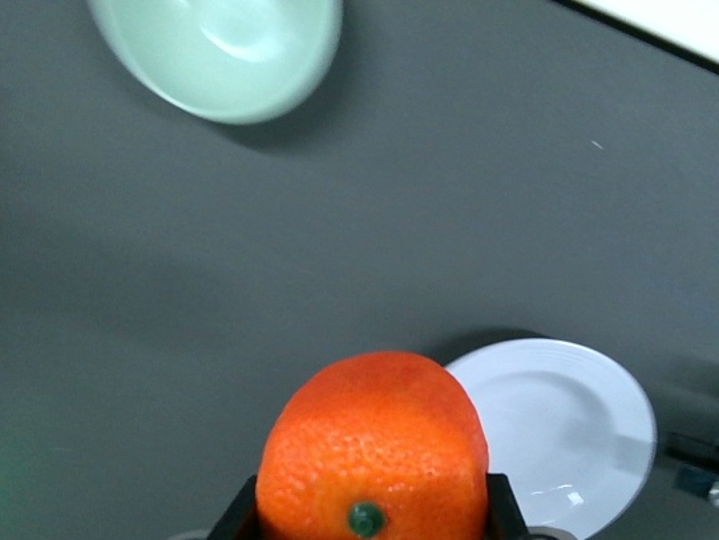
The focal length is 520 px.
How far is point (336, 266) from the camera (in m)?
0.41
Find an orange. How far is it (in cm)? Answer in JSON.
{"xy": [374, 495], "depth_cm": 12.4}
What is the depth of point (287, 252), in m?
0.40
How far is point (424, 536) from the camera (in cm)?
12.5
